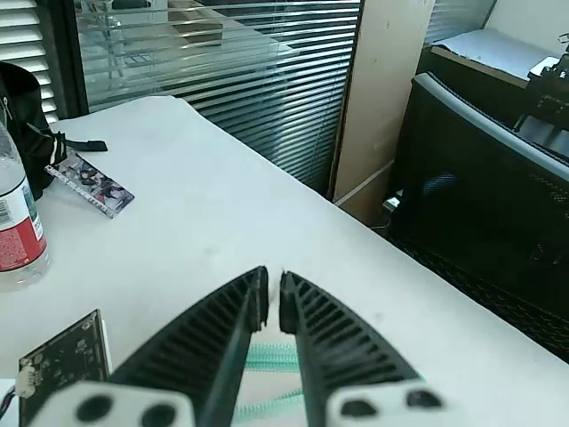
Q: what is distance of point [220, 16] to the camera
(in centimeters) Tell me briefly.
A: 75.3 cm from the camera.
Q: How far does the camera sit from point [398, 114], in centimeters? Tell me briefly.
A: Somewhere near 125.4 cm.
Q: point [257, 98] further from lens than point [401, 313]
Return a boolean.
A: True
